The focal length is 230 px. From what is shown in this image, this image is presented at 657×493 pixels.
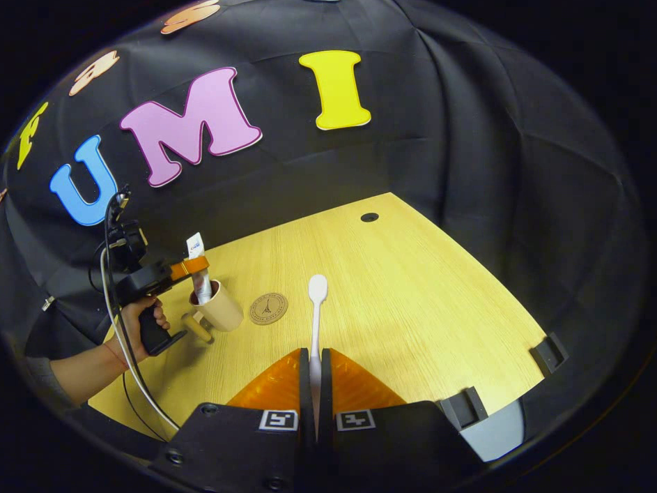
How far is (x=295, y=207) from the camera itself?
713 mm

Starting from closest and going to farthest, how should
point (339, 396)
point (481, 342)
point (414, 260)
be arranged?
point (339, 396)
point (481, 342)
point (414, 260)

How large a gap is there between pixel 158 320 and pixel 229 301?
17.1cm

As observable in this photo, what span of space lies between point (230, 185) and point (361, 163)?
41.2 cm

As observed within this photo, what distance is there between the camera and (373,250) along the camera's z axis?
51.8 cm

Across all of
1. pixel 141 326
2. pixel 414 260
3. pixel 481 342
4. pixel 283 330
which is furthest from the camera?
pixel 414 260

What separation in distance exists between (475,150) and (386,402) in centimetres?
76.2

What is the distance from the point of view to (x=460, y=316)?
0.306m

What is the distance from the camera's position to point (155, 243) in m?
0.625

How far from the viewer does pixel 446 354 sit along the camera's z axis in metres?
0.260

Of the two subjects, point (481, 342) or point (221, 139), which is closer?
point (481, 342)

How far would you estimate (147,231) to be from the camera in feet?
1.908

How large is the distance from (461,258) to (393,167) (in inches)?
17.06

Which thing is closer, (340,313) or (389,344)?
(389,344)

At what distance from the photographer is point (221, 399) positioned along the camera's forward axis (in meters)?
0.259

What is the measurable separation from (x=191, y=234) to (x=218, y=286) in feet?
1.278

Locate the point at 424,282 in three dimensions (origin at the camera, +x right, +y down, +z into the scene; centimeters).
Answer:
(18.5, 7.5, 39.6)

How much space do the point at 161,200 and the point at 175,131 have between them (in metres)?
0.251

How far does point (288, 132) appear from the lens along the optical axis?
1.758 ft

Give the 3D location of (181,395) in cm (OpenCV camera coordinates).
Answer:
(-27.0, 32.0, 26.1)

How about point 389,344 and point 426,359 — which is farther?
point 389,344

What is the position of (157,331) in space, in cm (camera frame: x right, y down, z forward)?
(-23.2, 13.2, 21.9)

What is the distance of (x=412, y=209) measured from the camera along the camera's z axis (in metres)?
0.631
